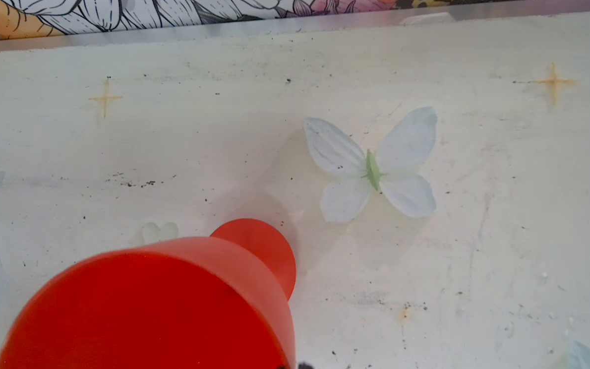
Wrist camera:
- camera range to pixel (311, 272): 26.3 cm.
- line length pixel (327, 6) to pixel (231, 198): 17.9 cm.
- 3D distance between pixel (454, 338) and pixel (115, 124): 33.0 cm.
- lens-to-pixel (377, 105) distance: 27.2 cm.
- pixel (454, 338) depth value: 24.0 cm.
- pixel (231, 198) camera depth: 28.2 cm.
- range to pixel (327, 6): 29.9 cm.
